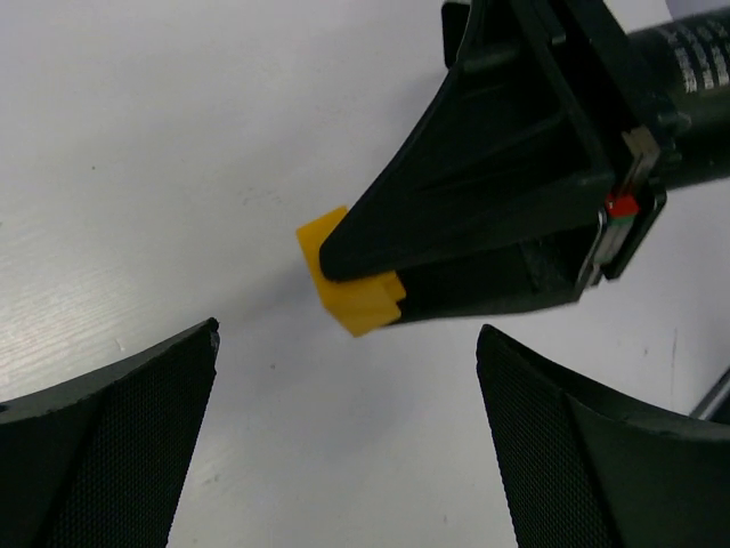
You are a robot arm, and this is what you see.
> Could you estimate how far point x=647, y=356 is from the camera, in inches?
approx. 17.5 inches
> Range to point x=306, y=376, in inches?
approx. 11.9 inches
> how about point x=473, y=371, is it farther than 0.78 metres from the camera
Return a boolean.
false
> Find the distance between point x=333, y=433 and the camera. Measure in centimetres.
approx. 30.6 centimetres
